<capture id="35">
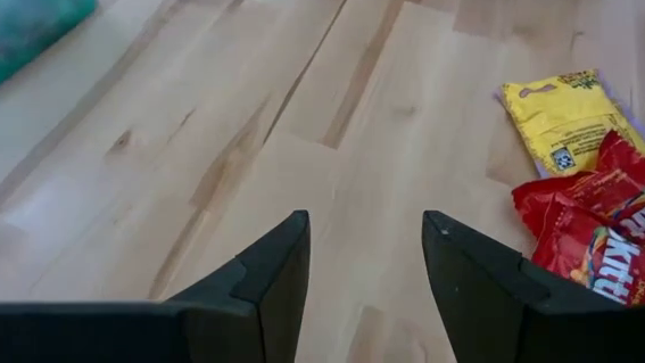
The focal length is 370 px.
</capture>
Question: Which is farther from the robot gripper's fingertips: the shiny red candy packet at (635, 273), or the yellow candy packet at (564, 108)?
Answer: the yellow candy packet

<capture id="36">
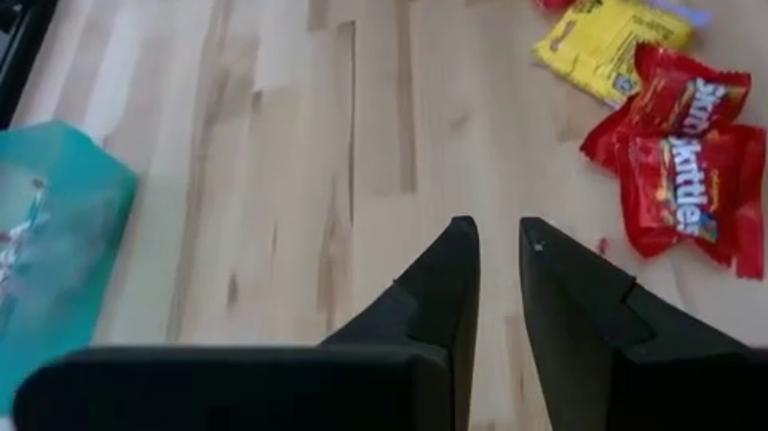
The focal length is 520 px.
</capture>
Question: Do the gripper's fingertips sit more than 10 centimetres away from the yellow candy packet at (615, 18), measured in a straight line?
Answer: yes

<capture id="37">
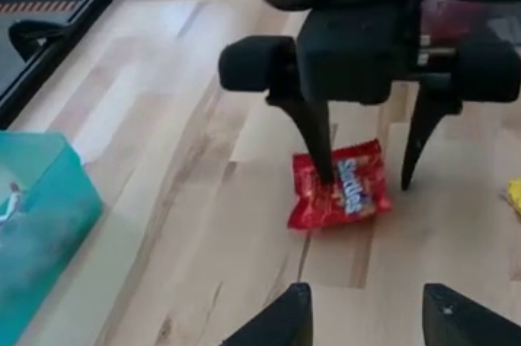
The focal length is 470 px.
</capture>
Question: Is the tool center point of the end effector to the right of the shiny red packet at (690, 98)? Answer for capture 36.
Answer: no

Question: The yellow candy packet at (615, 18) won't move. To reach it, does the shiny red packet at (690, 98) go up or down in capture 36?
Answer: up

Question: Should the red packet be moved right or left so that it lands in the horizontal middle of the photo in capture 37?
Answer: left

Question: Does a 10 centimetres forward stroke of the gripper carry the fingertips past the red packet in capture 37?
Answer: no

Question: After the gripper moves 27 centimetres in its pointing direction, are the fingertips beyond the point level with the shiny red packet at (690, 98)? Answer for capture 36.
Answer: yes

